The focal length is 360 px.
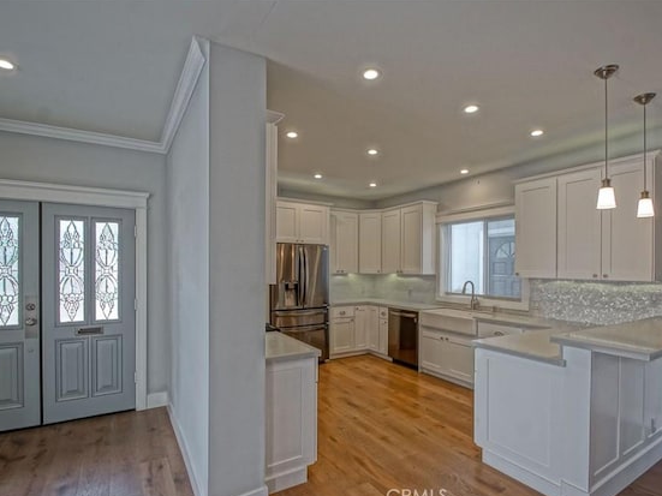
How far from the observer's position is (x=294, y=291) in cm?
531

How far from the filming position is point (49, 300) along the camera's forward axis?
132 inches

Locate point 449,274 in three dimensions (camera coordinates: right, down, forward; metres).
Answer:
(1.84, 0.41, 5.59)

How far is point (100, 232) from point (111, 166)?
68 cm

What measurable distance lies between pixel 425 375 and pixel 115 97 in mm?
4714

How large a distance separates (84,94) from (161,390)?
9.50 ft

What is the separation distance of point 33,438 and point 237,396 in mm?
2389

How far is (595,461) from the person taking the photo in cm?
221

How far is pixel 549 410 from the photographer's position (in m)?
2.34

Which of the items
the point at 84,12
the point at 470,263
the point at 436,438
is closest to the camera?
the point at 84,12

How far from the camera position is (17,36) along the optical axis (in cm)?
198

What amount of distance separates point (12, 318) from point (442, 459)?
3.91 m

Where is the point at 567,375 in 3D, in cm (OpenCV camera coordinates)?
(148, 80, 226)

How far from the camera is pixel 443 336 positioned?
4.76m

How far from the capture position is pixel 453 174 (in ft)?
16.5

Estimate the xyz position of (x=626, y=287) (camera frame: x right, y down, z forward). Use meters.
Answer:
(2.95, 0.40, 3.63)

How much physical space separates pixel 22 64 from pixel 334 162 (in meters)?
2.96

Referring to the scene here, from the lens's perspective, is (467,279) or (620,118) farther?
(467,279)

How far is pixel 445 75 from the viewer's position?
7.78ft

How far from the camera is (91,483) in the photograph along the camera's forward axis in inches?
96.2

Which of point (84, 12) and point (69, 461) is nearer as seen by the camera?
point (84, 12)

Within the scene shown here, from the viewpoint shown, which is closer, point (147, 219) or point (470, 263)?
point (147, 219)

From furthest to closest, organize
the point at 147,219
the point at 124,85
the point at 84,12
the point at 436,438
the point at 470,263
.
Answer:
the point at 470,263 → the point at 147,219 → the point at 436,438 → the point at 124,85 → the point at 84,12
